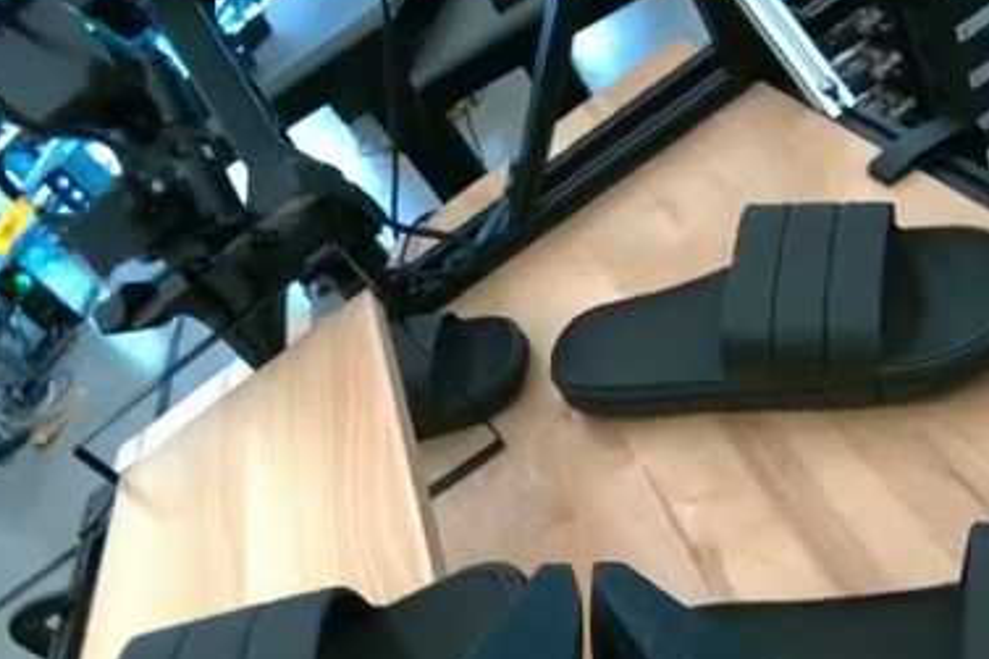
For the strap at pixel 806,279, the width is 7.2 cm.
